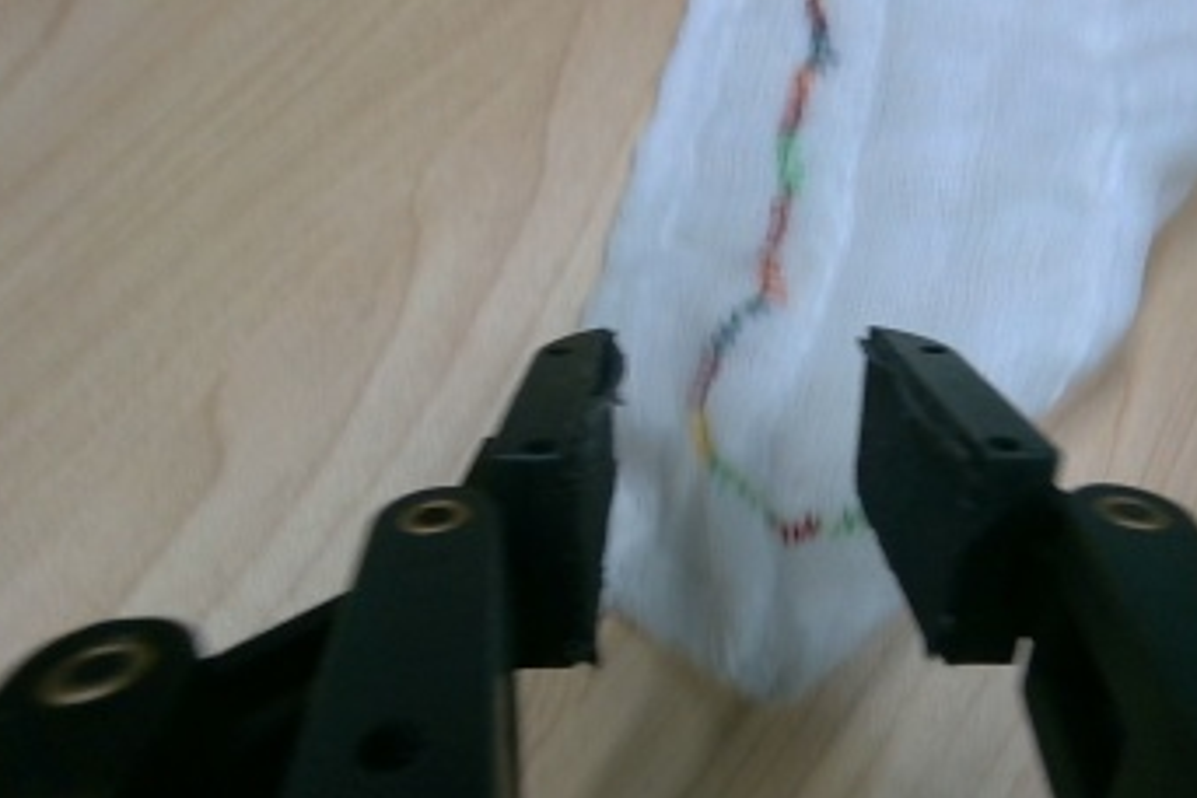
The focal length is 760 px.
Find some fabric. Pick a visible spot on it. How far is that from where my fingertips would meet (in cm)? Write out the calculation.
Where the fingertips would meet: at (757, 426), depth: about 11.2 cm
Fabric: at (922, 159), depth: about 15.6 cm
Forward = object depth - fingertip depth = 15.6 - 11.2 = 4.4 cm
Right of the fingertips: about 3.8 cm
Down from the fingertips: about -5.5 cm
Distance = sqrt(forward^2 + right^2 + down^2) = sqrt(4.4^2 + 3.8^2 + (-5.5)^2) = 8.0 cm
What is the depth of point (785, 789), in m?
0.115
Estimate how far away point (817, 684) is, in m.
0.120
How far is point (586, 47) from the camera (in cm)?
16.6
